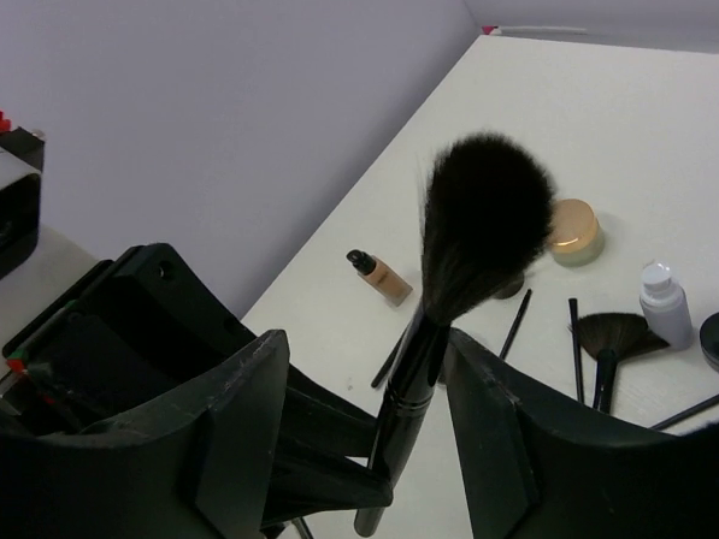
Checking the surface at (219, 164) against the surface at (709, 117), the one with less depth is the surface at (709, 117).
Going straight from the surface at (634, 132) to the surface at (436, 294) covers 53.1 cm.
The surface at (634, 132) has a depth from the camera of 52.6 cm.
From the viewpoint of this photo, the surface at (447, 345) is 13.2 cm away.
The surface at (693, 373) is at a depth of 37.9 cm.
The depth of the surface at (611, 268) is 46.4 cm.
Looking through the camera, the surface at (436, 294) is about 11.2 cm away.
